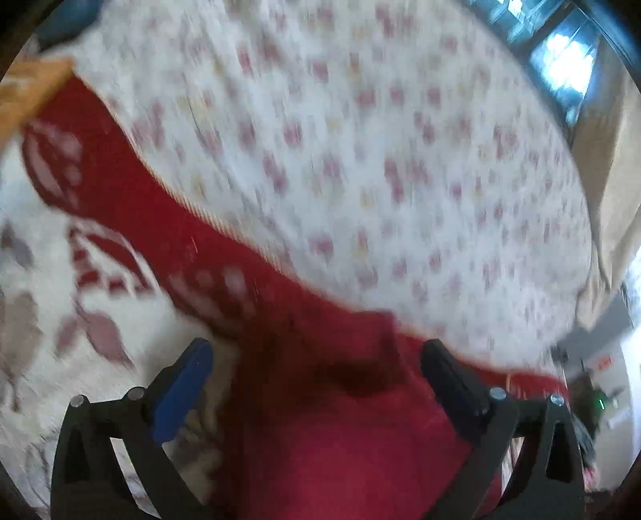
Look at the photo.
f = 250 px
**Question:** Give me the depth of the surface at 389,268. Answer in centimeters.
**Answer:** 32.8 cm.

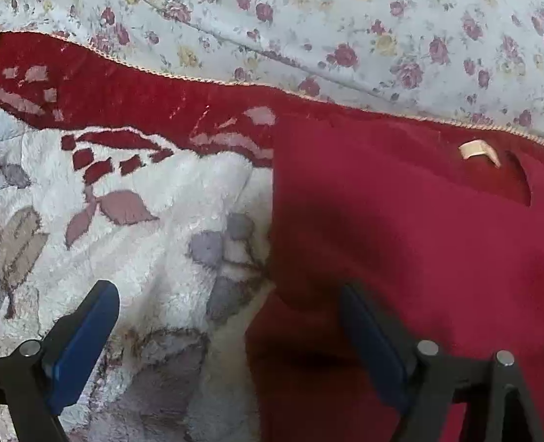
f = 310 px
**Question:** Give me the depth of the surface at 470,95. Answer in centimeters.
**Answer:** 27.9 cm.

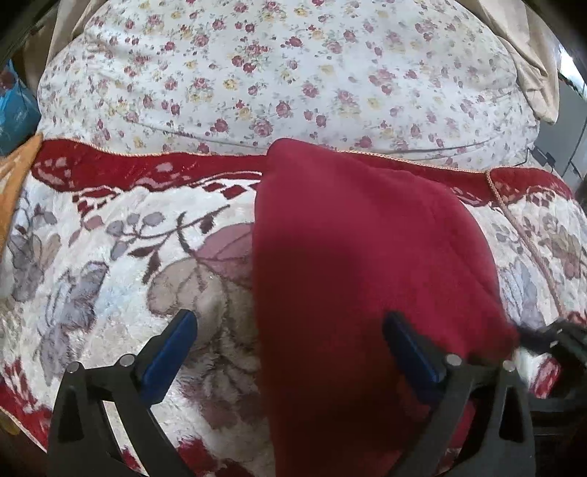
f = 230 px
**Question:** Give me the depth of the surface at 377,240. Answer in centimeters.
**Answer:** 13.4 cm.

